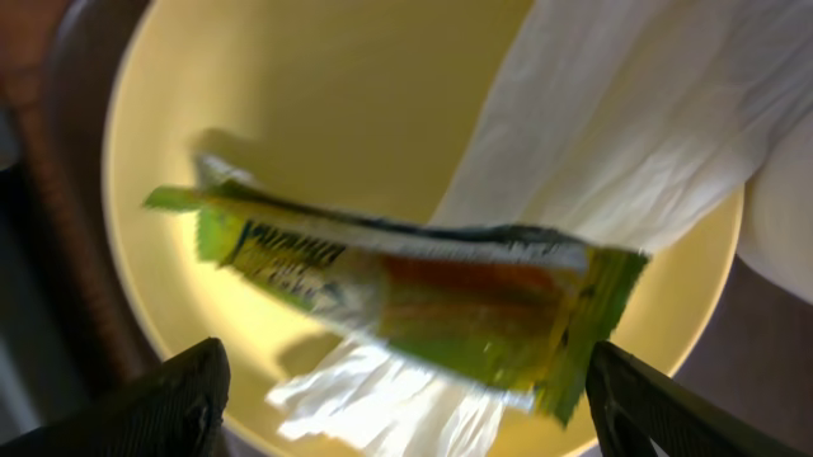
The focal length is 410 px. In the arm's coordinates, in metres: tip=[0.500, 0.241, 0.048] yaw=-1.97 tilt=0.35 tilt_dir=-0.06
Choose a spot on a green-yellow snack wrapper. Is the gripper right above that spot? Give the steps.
Green-yellow snack wrapper: pixel (492, 300)
Where the gripper would land: (408, 352)
Error right in the image ≈ 0.021 m
Error up in the image ≈ 0.014 m
Image right, in the arm's axes = (cos(yaw), sin(yaw)) = (cos(-1.97), sin(-1.97)) = (-0.389, -0.921)
Image up, in the arm's axes = (-sin(yaw), cos(yaw)) = (0.921, -0.389)
Move = error right · image right + error up · image up = 0.021 · (-0.389, -0.921) + 0.014 · (0.921, -0.389) = (0.005, -0.025) m
New position = tip + move = (0.500, 0.241) + (0.005, -0.025) = (0.505, 0.216) m
Distance to move = √(0.005² + (-0.025)²) = 0.025 m
Lined up (within 0.02 m)? 0.025 ≥ 0.02, so no
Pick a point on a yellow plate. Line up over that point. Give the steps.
Yellow plate: pixel (325, 89)
Where the gripper would land: (408, 352)
Error right in the image ≈ -0.032 m
Error up in the image ≈ 0.076 m
Image right, in the arm's axes = (cos(yaw), sin(yaw)) = (cos(-1.97), sin(-1.97)) = (-0.389, -0.921)
Image up, in the arm's axes = (-sin(yaw), cos(yaw)) = (0.921, -0.389)
Move = error right · image right + error up · image up = -0.032 · (-0.389, -0.921) + 0.076 · (0.921, -0.389) = (0.082, 0.000) m
New position = tip + move = (0.500, 0.241) + (0.082, 0.000) = (0.582, 0.241) m
Distance to move = √(0.082² + 0.000²) = 0.082 m
Already lined up (within 0.02 m)? 0.082 ≥ 0.02, so no
